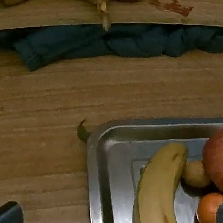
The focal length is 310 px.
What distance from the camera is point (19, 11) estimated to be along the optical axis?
1.244 feet

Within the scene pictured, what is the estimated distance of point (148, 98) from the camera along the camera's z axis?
14.65 inches

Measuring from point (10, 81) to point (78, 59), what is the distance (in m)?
0.099

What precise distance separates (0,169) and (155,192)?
153mm

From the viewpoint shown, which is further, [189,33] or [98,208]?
[189,33]

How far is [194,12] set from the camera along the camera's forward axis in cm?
41.2

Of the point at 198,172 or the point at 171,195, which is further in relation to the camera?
the point at 198,172

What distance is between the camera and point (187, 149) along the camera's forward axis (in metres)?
0.293

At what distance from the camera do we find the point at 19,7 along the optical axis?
0.386m

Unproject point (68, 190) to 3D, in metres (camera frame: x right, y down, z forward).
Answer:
(-0.041, 0.073, 0.274)

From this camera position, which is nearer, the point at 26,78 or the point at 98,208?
the point at 98,208

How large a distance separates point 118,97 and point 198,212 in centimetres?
17.3

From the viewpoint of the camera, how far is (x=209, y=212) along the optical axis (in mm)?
243

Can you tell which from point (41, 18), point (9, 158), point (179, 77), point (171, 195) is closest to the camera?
point (171, 195)

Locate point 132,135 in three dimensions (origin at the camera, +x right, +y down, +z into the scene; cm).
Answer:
(2.3, 2.5, 31.8)

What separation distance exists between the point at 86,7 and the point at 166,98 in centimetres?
16.3

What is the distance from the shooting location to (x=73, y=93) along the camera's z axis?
36.9 centimetres

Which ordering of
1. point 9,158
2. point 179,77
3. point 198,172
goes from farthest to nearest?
point 179,77, point 9,158, point 198,172

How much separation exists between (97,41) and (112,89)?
0.253ft

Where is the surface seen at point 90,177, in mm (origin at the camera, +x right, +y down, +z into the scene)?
(-19, 60, 270)

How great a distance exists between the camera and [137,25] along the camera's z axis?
1.331 feet

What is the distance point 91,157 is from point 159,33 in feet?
0.726

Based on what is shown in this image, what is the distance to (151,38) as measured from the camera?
16.48 inches
